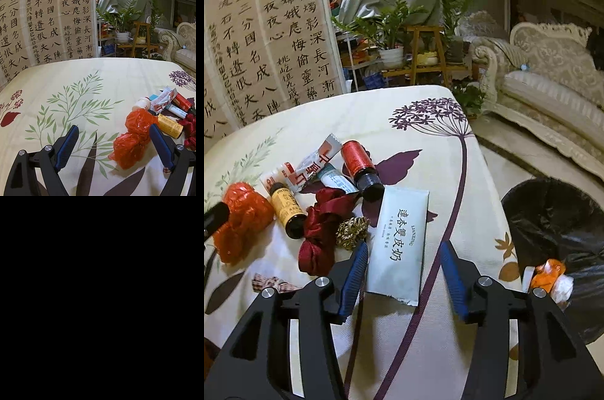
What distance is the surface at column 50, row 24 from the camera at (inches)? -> 23.9
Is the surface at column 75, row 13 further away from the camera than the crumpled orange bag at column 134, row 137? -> yes
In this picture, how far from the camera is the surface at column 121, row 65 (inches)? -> 13.0
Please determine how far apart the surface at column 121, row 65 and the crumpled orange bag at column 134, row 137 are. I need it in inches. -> 10.6
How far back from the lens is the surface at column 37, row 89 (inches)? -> 10.9
